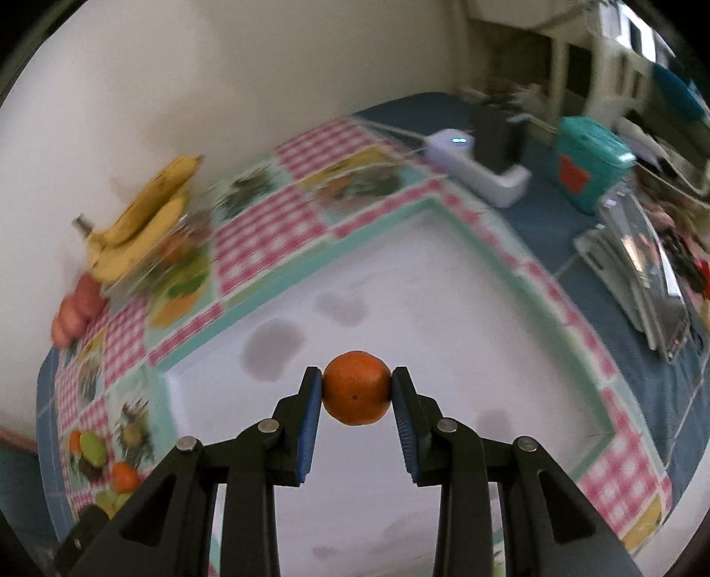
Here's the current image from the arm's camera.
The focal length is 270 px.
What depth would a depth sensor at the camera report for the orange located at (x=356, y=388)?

11.2 cm, roughly.

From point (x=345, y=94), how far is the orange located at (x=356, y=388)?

It comes to 44.3 cm.

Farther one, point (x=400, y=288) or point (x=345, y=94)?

Point (x=345, y=94), I'd say.

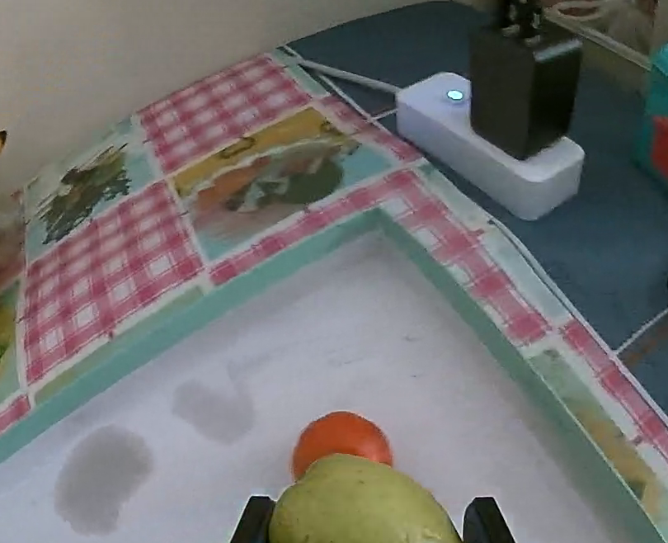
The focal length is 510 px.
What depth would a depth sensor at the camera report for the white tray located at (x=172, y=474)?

19.8 cm, roughly.

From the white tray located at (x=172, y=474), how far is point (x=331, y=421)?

It comes to 8.3 cm.

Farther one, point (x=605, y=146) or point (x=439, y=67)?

Point (x=439, y=67), I'd say.

